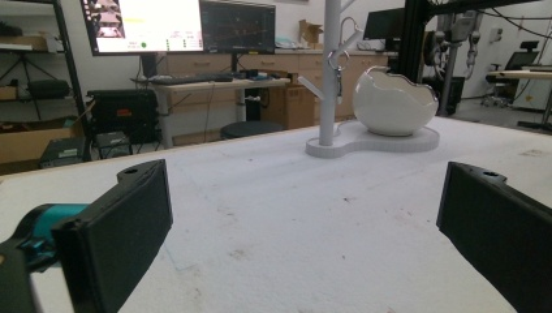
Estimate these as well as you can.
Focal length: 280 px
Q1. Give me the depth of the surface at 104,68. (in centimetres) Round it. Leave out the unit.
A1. 204

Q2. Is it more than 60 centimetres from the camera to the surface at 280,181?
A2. no

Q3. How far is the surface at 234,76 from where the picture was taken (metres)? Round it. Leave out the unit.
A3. 1.76

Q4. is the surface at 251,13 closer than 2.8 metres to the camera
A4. yes

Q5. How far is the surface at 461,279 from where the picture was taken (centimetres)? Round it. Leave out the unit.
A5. 18

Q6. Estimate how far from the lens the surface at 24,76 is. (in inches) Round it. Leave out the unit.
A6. 79

